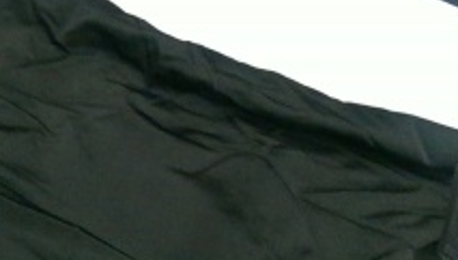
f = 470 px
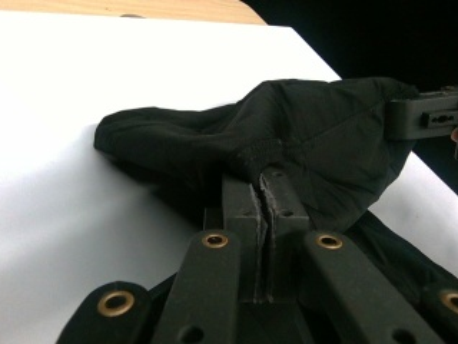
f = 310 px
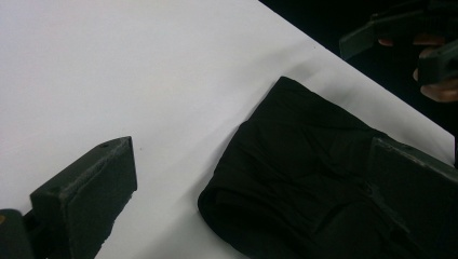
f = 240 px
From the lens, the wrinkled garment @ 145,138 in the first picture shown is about 24 centimeters away.
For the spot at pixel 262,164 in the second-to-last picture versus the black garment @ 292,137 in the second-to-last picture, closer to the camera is the spot at pixel 262,164 in the second-to-last picture.
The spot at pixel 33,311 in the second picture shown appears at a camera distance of 12 centimeters.
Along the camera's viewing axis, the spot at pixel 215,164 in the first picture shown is 24 centimeters out.
